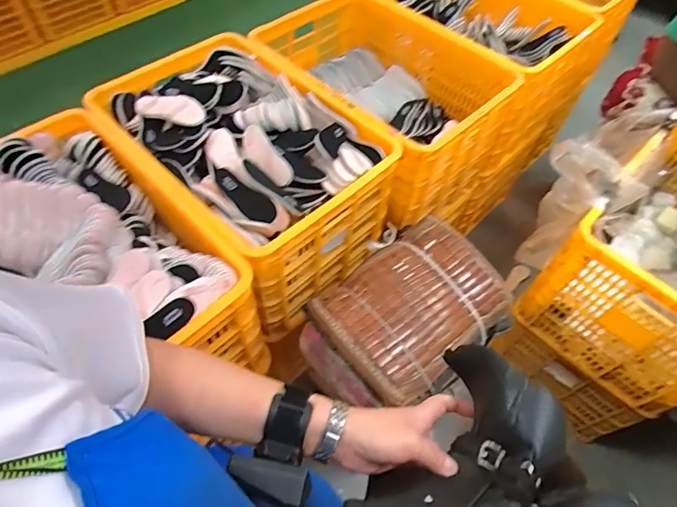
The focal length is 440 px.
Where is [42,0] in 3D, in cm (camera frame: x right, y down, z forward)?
(-133.7, -114.6, 201.1)

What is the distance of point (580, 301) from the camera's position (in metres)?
1.045

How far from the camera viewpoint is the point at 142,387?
1.082 feet

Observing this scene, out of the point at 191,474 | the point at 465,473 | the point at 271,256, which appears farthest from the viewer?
the point at 271,256

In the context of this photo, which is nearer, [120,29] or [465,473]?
[465,473]

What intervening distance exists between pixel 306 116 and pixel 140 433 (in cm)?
83.6

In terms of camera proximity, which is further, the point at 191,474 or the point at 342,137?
the point at 342,137

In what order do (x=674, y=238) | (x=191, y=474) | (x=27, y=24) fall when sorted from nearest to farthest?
(x=191, y=474), (x=674, y=238), (x=27, y=24)

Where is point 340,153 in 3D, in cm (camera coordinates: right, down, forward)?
(0.3, -21.0, 93.7)

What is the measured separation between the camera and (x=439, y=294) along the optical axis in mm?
880

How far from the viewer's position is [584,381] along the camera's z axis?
1.203 metres

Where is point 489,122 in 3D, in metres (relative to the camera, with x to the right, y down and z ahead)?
(0.377, -0.328, 1.112)

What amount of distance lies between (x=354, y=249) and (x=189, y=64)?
23.71 inches

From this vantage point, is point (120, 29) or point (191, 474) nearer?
point (191, 474)

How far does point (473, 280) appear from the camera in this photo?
907mm

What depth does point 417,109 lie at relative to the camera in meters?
1.270

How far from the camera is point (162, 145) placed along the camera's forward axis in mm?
938

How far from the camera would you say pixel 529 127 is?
4.734ft

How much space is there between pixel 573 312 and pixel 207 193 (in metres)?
0.898

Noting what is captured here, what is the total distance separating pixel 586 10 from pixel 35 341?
65.11 inches

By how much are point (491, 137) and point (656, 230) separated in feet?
1.679

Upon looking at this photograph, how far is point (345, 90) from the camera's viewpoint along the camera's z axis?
1.323 meters

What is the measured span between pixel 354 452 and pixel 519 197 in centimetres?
205.9
